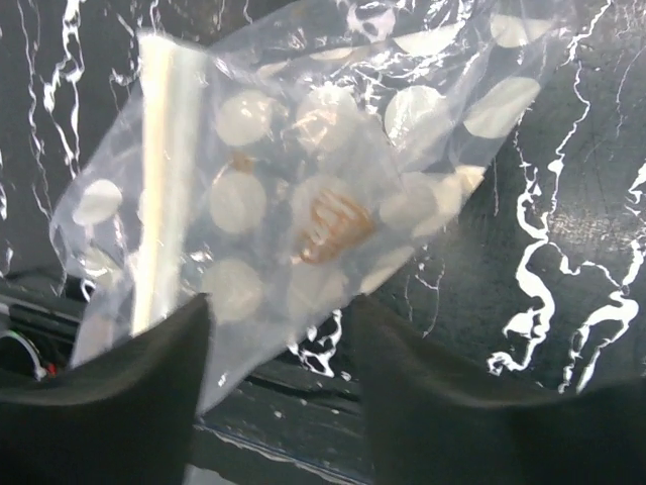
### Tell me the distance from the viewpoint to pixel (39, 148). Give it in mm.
350 mm

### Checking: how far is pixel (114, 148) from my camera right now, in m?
0.326 m

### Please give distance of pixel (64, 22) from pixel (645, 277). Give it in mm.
411 mm

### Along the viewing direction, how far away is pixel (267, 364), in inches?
13.9 in

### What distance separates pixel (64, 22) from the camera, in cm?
30.5 cm

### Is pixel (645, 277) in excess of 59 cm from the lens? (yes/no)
no

